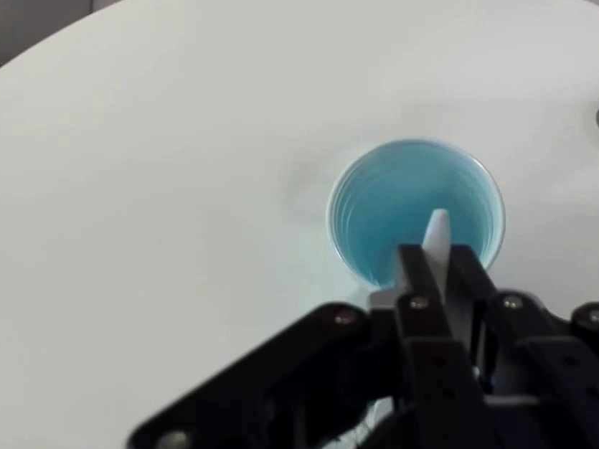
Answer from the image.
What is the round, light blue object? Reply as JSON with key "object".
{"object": "cup or bowl"}
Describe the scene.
A black gripper reaches in from the bottom of the view over a white, round-edged tabletop. A round, open, light blue container sits on the table, and a pale, narrow tip shows between the gripper's fingers in front of it. Most of the tabletop is empty.
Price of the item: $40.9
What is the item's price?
$40.9
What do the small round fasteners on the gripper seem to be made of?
Shiny metal
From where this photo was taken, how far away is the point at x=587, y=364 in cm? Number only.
9.3
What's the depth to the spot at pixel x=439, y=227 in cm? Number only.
17.0
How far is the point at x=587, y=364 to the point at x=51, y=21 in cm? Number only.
103.3
